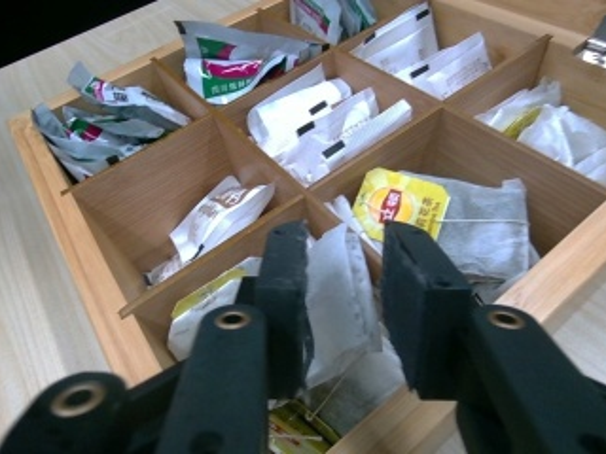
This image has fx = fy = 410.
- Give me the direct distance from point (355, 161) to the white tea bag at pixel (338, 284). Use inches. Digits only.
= 2.6
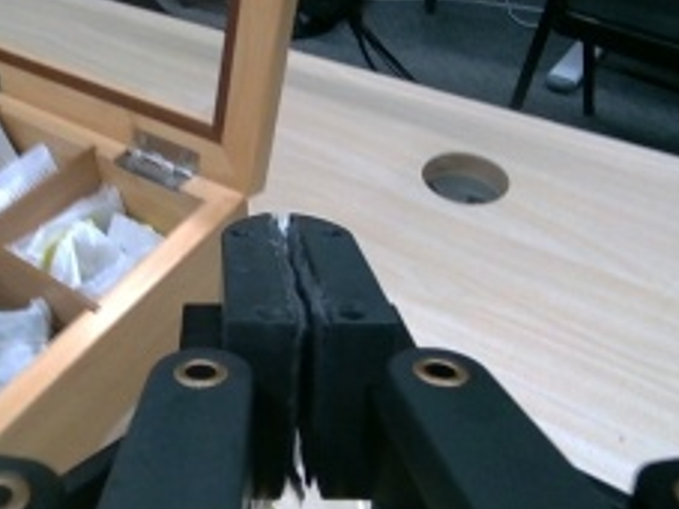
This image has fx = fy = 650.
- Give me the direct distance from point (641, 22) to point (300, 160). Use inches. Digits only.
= 32.7
